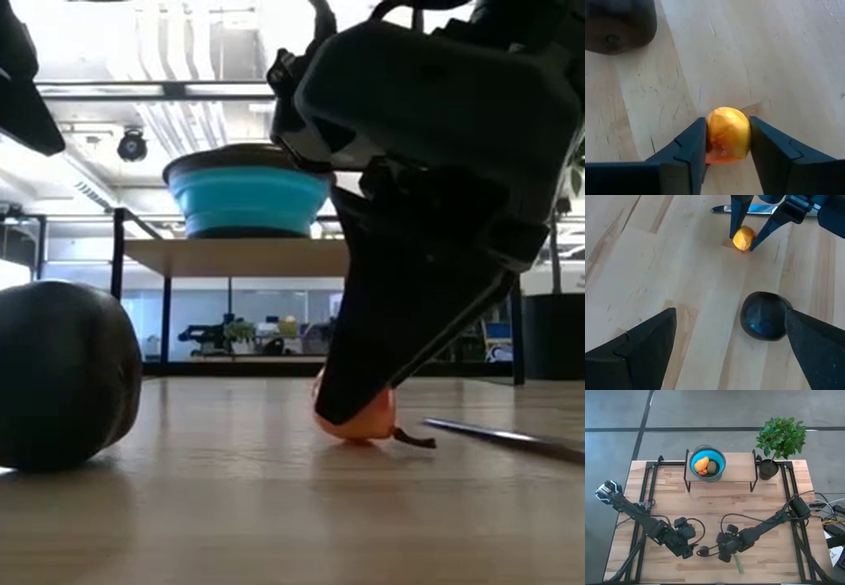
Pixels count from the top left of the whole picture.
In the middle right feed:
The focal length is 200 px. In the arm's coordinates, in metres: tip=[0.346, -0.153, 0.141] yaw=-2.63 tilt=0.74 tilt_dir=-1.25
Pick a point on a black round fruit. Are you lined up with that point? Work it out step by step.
Black round fruit: at (763, 315)
Going straight down, the gripper lands at: (704, 339)
Error right in the image ≈ 0.053 m
Error up in the image ≈ 0.019 m
Image right, in the arm's axes = (cos(yaw), sin(yaw)) = (cos(-2.63), sin(-2.63)) = (-0.872, -0.490)
Image up, in the arm's axes = (-sin(yaw), cos(yaw)) = (0.490, -0.872)
Move = error right * image right + error up * image up = 0.053 * (-0.872, -0.490) + 0.019 * (0.490, -0.872) = (-0.037, -0.043) m
Goal = tip + move = (0.346, -0.153) + (-0.037, -0.043) = (0.309, -0.196) m
Length of the move = sqrt((-0.037)^2 + (-0.043)^2) = 0.057 m
Lined up (within 0.02 m)? 0.057 >= 0.02, so no
